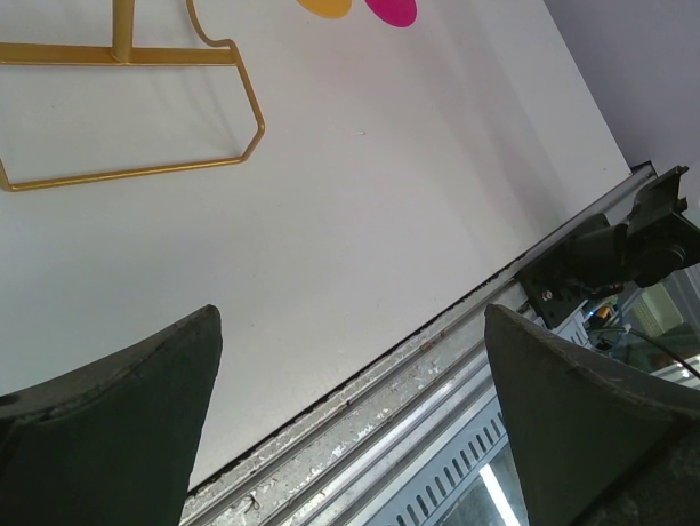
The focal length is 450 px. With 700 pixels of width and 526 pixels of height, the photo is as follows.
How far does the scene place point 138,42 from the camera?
0.322 meters

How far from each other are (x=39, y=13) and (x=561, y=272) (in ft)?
1.669

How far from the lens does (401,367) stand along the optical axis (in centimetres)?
36.3

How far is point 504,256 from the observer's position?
46.1cm

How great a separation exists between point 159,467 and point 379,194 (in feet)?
1.058

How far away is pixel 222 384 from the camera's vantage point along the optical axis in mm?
291

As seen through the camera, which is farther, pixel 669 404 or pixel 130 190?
pixel 130 190

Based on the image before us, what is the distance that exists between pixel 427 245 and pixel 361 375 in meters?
0.139

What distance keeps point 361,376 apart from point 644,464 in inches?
11.20

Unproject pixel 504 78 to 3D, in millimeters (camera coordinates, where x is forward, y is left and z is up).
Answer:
(548, -193, 231)

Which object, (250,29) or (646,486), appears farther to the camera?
(250,29)

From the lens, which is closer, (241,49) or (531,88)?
(241,49)

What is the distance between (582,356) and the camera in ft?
0.319

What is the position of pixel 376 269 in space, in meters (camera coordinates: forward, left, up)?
(0.376, -0.022, -0.005)

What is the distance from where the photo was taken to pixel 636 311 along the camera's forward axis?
1.854 feet

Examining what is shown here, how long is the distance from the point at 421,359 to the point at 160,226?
0.749ft

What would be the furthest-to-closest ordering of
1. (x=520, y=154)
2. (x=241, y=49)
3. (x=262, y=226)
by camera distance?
(x=520, y=154)
(x=241, y=49)
(x=262, y=226)

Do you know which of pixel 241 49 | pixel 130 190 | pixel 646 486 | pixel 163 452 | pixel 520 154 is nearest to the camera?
pixel 646 486

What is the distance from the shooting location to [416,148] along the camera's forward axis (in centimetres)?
43.7

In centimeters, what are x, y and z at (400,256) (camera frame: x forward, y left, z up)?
(39.2, -4.4, 0.6)

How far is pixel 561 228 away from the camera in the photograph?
1.731 ft

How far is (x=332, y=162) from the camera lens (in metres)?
0.382

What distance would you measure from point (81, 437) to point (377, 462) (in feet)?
0.951
